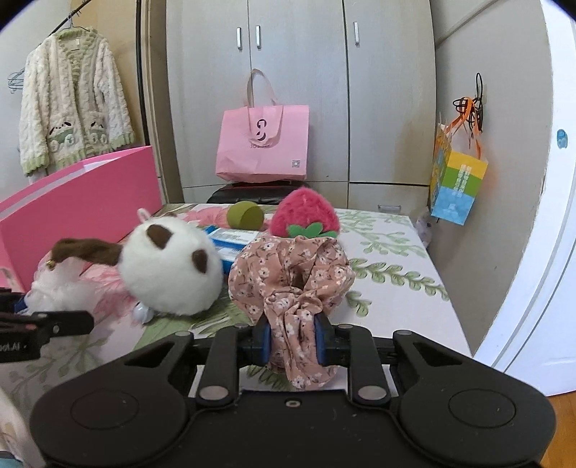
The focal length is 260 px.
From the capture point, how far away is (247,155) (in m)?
0.843

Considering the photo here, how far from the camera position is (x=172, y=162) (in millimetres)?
1198

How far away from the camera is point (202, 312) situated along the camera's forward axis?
20.3 centimetres

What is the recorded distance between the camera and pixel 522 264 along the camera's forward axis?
0.393 m

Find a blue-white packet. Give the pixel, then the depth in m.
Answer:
(230, 239), 0.267 m

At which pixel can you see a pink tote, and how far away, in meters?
(263, 144), 0.830 meters

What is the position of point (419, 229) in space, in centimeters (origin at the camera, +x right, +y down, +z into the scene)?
(49.6, -10.1, 95.3)

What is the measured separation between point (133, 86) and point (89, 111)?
258 millimetres

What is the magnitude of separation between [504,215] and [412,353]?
0.591 m

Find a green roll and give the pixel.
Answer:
[245,215]

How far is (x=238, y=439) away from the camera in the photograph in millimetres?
43

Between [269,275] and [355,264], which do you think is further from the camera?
[355,264]

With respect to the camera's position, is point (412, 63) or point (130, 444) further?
point (412, 63)

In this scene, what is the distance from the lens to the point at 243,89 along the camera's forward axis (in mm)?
837

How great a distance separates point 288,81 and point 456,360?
0.994 meters

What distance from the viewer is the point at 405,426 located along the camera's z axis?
0.044 metres

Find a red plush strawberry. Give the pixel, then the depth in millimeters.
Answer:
(304, 214), 230 millimeters

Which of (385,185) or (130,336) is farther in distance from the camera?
(385,185)

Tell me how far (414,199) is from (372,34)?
2.238 ft

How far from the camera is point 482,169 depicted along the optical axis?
1.596 ft

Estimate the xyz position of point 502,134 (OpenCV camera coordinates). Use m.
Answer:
(0.483, -0.276, 0.423)

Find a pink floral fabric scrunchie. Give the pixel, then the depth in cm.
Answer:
(292, 274), 13.4 cm
